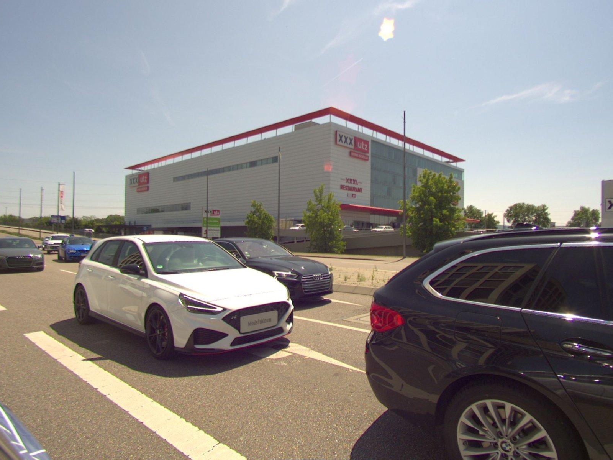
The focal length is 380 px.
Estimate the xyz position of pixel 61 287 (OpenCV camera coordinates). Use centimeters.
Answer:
(-696, 159, 1097)

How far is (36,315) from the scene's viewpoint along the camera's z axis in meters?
7.08

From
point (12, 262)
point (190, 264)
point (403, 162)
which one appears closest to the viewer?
point (190, 264)

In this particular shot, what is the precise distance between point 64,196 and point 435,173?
7157cm

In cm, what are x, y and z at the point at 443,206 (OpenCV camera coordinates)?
(1216, -201, 3379)

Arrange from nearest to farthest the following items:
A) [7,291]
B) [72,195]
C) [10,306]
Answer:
[10,306]
[7,291]
[72,195]

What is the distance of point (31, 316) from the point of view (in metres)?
6.97

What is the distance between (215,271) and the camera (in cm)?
508

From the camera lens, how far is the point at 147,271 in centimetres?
490

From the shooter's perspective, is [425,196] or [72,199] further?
[72,199]

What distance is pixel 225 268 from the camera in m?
5.42

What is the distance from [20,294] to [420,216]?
30487mm

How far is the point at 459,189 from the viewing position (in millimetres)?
32685

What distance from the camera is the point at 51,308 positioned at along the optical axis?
7748mm

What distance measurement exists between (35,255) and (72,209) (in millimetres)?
52574

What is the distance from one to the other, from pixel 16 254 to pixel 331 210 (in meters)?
31.2

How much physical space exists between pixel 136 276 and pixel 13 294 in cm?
696

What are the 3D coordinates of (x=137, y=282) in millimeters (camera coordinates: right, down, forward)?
(-2140, 644, 4879)

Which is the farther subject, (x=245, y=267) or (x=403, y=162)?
(x=403, y=162)

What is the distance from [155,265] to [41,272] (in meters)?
14.3

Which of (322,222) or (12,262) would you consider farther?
(322,222)

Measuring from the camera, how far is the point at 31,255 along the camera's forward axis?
15818 mm

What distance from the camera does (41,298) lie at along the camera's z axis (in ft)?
29.4
